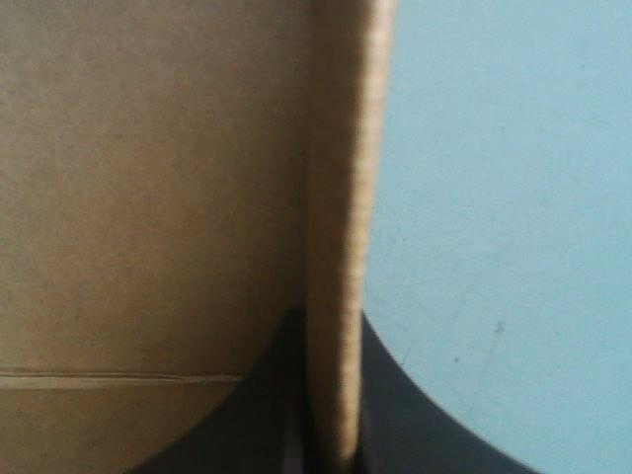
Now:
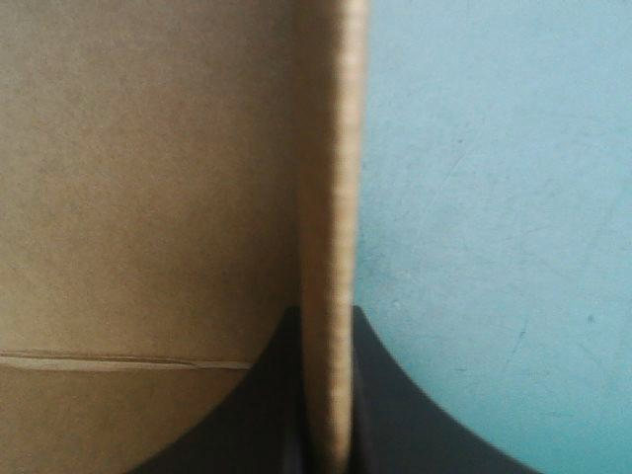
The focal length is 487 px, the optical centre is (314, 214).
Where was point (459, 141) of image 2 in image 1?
[376, 207]
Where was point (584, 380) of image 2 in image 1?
[452, 410]
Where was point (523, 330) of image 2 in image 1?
[408, 359]
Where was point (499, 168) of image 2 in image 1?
[403, 231]
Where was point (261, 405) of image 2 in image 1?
on the gripper
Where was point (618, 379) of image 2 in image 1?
[479, 413]
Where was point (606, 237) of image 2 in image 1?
[477, 296]
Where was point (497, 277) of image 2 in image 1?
[392, 314]
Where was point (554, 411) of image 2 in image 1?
hidden
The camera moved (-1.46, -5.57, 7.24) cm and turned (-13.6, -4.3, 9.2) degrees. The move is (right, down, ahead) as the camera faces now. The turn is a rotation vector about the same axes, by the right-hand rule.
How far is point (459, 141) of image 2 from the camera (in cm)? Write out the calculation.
Match in image 1: (376, 207)
Lens distortion: small
With the camera's turn undone = (376, 207) rotated by (13.6, 4.3, -9.2) degrees = (405, 75)
Disparity in y = 75 - 141 = -66 px
Pixels from centre = 75 - 214 = -139 px
Depth = (focal length * move down - pixels from centre * move ahead) / disparity = (487 * (-5.57) - (-139) * 7.24) / (-66) = (-2712.59 - (-1006.36)) / (-66) = -1706.23 / (-66) = 25.9 cm
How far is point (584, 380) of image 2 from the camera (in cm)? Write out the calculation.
Match in image 1: (452, 410)
Lens distortion: small
With the camera's turn undone = (452, 410) rotated by (13.6, 4.3, -9.2) degrees = (503, 263)
Disparity in y = 263 - 380 = -117 px
Pixels from centre = 263 - 214 = 49 px
Depth = (focal length * move down - pixels from centre * move ahead) / disparity = (487 * (-5.57) - 49 * 7.24) / (-117) = (-2712.59 - 354.76) / (-117) = -3067.35 / (-117) = 26.2 cm
